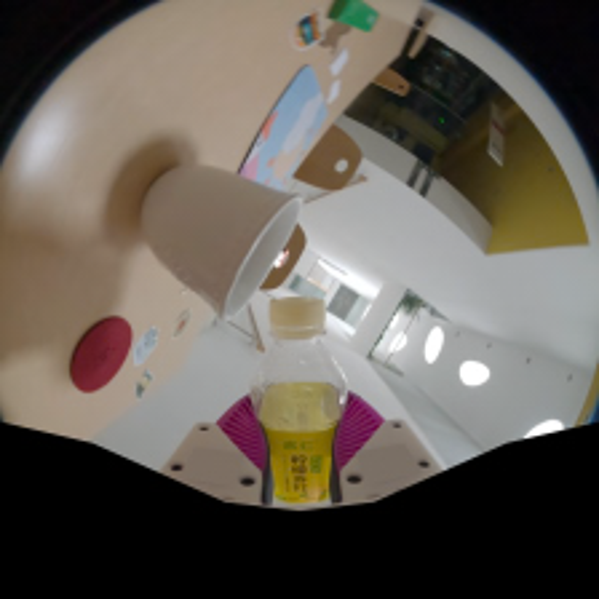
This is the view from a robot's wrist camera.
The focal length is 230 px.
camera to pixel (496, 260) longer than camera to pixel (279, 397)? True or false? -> True
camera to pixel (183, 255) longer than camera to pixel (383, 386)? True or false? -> False
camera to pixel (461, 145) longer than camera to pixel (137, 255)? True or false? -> True
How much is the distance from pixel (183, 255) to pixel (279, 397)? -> 9 cm
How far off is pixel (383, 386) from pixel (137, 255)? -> 566 cm
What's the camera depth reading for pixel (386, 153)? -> 293 cm
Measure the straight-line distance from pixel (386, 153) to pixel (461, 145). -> 384 cm
